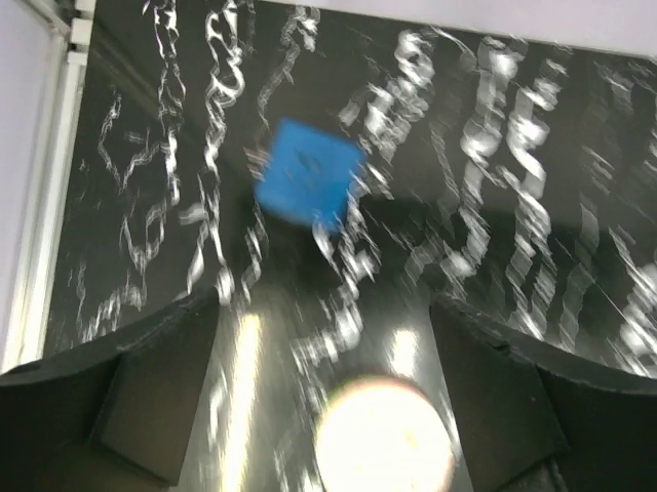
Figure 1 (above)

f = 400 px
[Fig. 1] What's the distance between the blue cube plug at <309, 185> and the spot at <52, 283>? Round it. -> That's roughly 23 centimetres.
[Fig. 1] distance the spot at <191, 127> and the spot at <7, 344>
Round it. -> ~23 centimetres
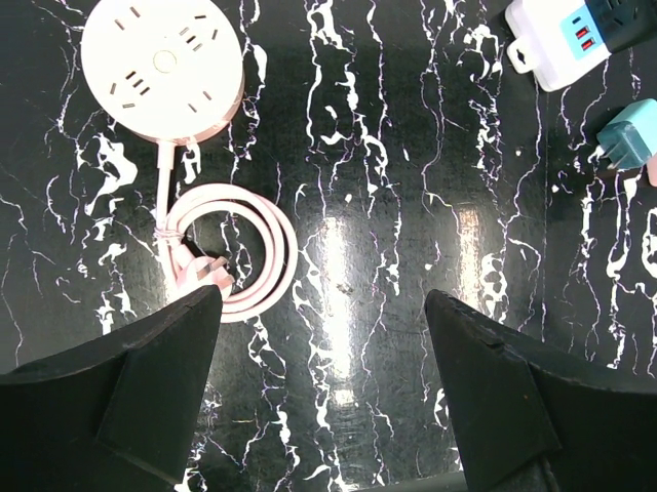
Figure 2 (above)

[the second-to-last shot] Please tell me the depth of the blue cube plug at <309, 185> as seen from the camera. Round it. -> The blue cube plug at <309, 185> sits about 26 centimetres away.
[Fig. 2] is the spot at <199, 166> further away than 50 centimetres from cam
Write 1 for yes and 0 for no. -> 0
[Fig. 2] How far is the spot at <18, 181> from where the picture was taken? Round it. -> About 28 centimetres from the camera.
